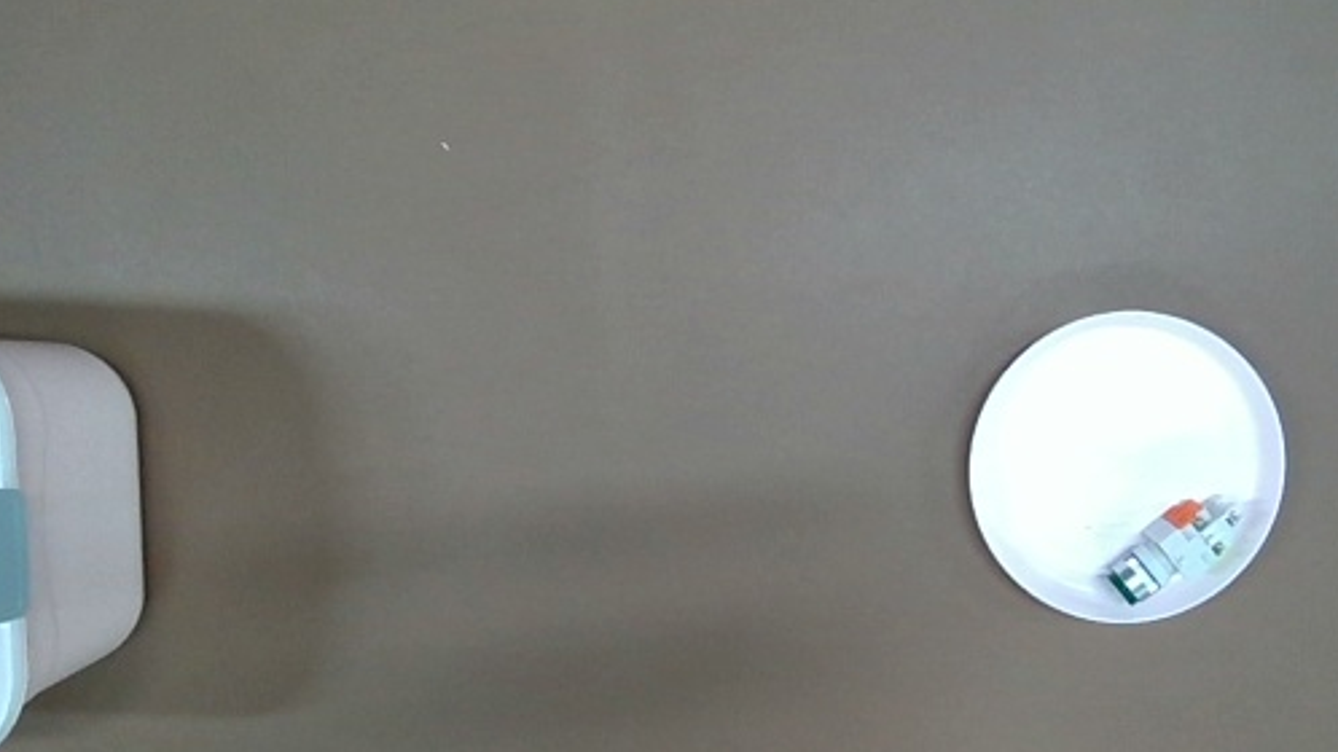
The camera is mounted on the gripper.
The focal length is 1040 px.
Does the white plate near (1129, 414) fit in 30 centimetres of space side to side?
Yes.
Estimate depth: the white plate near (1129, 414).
61.7 centimetres.
